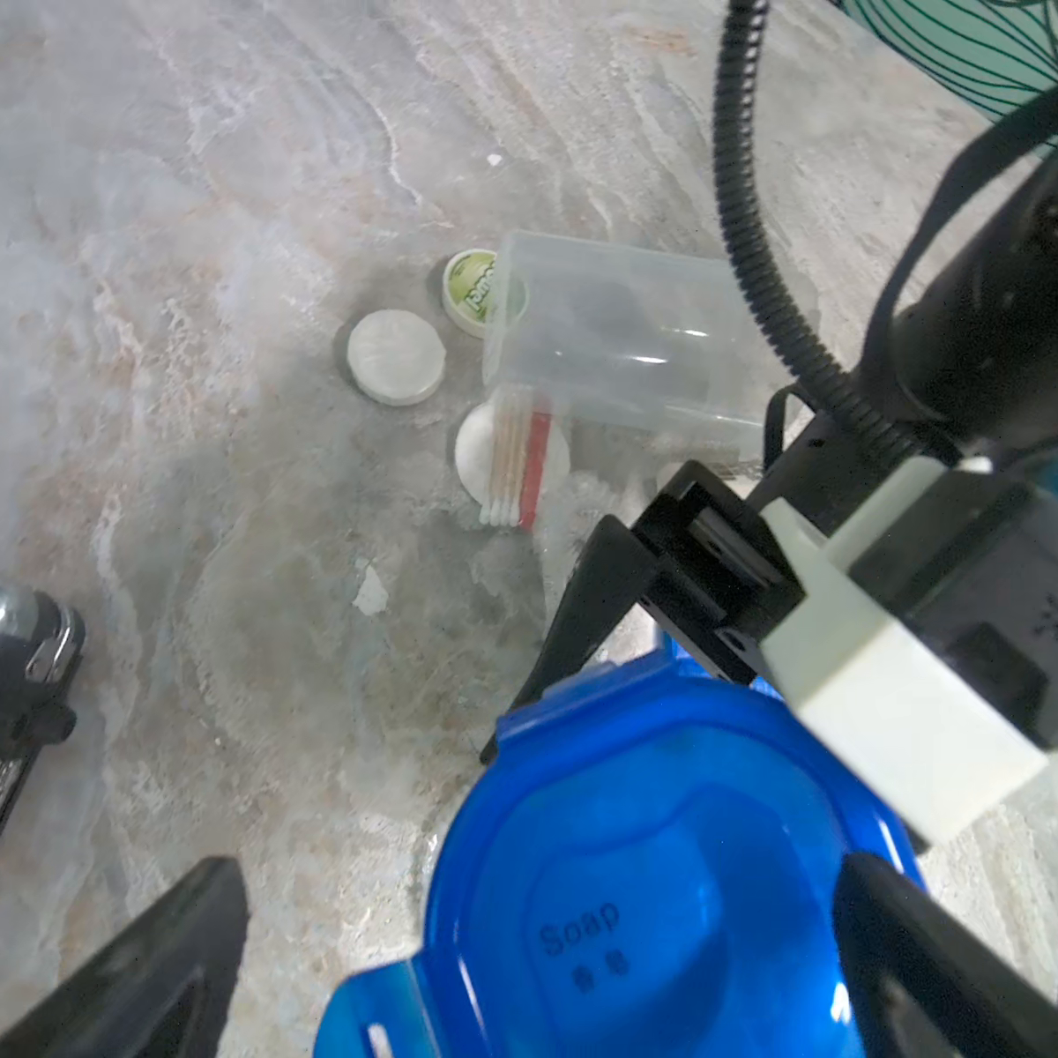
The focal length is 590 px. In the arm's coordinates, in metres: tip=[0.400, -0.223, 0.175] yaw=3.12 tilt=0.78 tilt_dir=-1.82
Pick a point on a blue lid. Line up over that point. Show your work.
Blue lid: pixel (659, 824)
Spot straight below the gripper: (525, 867)
Offset right in the image ~ 0.021 m
Offset up in the image ~ 0.006 m
Image right, in the arm's axes = (cos(yaw), sin(yaw)) = (cos(3.12), sin(3.12)) = (-1.000, 0.022)
Image up, in the arm's axes = (-sin(yaw), cos(yaw)) = (-0.022, -1.000)
Move = offset right * image right + offset up * image up = 0.021 * (-1.000, 0.022) + 0.006 * (-0.022, -1.000) = (-0.021, -0.006) m
New position = tip + move = (0.400, -0.223) + (-0.021, -0.006) = (0.379, -0.229) m
Distance to move = sqrt((-0.021)**2 + (-0.006)**2) = 0.022 m
Lined up to begin with (within 0.02 m)? 0.022 >= 0.02, so no
